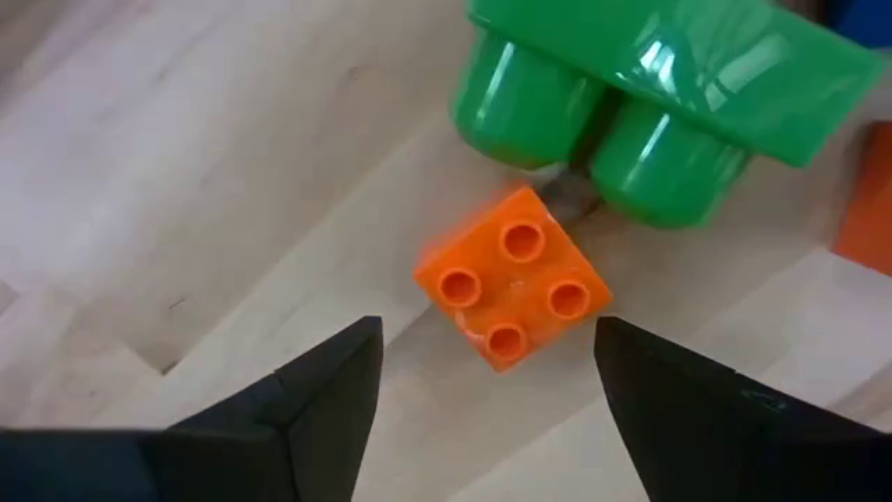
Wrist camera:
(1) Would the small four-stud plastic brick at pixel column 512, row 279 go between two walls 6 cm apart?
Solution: yes
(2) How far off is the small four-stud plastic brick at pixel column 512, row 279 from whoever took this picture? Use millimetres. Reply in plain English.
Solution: Along the camera's viewing axis, the small four-stud plastic brick at pixel column 512, row 279 is 98 mm out.
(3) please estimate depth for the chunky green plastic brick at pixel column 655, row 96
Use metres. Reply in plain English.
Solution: The depth of the chunky green plastic brick at pixel column 655, row 96 is 0.075 m.
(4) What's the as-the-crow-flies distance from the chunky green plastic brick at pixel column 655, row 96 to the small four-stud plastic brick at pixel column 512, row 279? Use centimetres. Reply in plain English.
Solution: The segment joining the chunky green plastic brick at pixel column 655, row 96 and the small four-stud plastic brick at pixel column 512, row 279 has a length of 4.4 cm.
